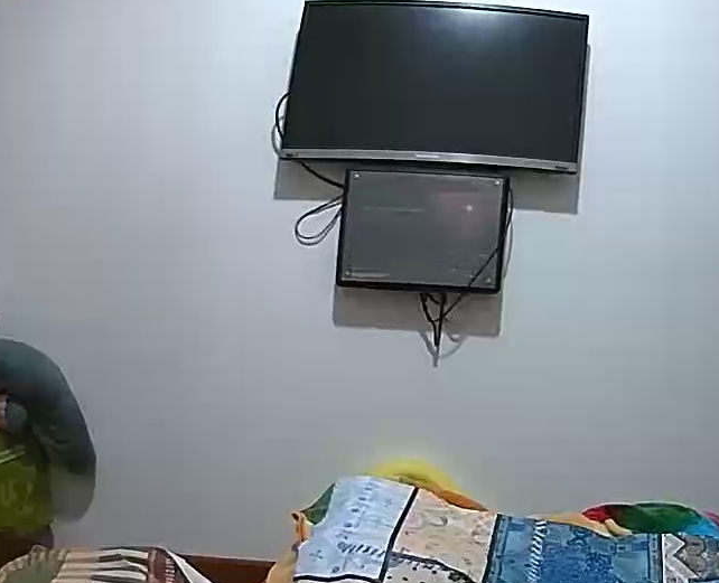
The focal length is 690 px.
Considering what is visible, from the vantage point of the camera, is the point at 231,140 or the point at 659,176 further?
the point at 231,140

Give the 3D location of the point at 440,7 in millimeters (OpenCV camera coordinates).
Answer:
(160, -732, 1654)

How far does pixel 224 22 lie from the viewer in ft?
5.92

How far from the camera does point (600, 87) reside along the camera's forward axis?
165.6cm

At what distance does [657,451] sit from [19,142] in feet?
6.65

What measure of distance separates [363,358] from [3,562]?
97.1cm

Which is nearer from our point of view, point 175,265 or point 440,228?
point 440,228

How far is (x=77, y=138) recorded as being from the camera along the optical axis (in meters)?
1.85

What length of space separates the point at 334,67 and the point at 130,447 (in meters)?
1.09

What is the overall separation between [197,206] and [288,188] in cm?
24.7

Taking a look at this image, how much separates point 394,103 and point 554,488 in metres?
1.04

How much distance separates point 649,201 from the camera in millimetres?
1621

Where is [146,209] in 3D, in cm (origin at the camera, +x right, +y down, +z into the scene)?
(-58.2, -23.9, 180.2)

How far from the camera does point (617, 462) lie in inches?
63.15

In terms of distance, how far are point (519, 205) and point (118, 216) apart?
106.0 cm

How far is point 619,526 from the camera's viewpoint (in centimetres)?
96.0

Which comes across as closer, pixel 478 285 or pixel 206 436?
pixel 478 285

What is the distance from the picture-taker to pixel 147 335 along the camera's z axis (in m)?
1.78

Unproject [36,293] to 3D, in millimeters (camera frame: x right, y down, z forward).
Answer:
(-939, -46, 1840)

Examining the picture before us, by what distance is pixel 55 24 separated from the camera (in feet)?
6.21

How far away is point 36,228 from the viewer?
1.85 m
